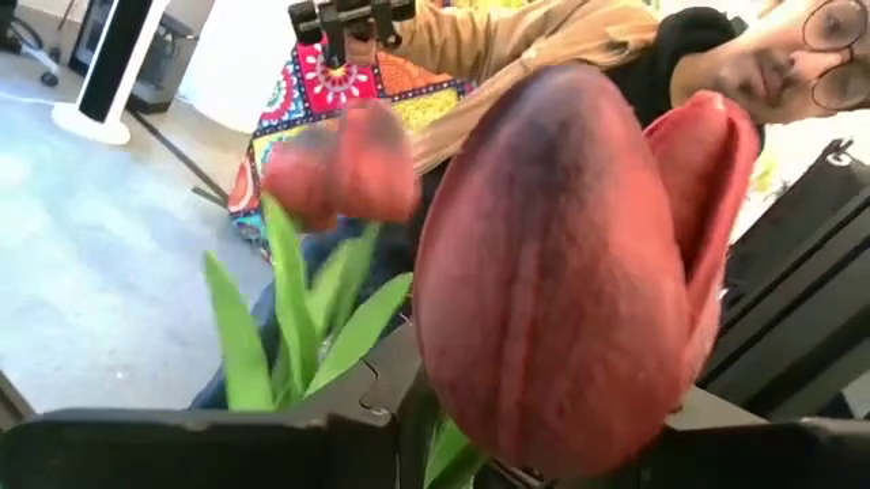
1. Does the green leaf at (355,341) need to move down or up in the image so that it reaches the red tulip at (572,253)?
up
2. Is the green leaf at (355,341) to the left or right of the red tulip at (572,253) in the image?
left
3. quick depth q: does the red tulip at (572,253) need to go farther from the cam or closer to the cam to get to the green leaf at (355,341)?
farther
